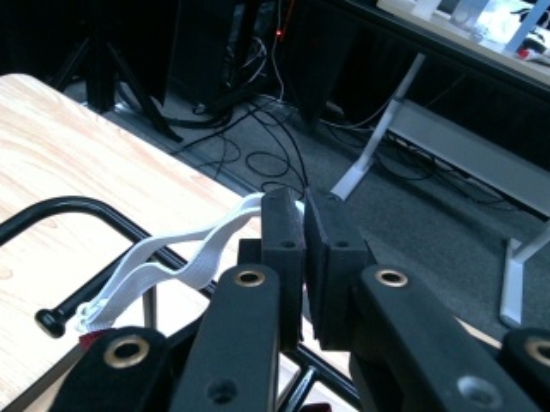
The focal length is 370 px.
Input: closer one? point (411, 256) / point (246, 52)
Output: That would be point (411, 256).
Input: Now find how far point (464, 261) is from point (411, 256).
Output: roughly 0.8ft
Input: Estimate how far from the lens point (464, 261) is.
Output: It's 4.8ft away.
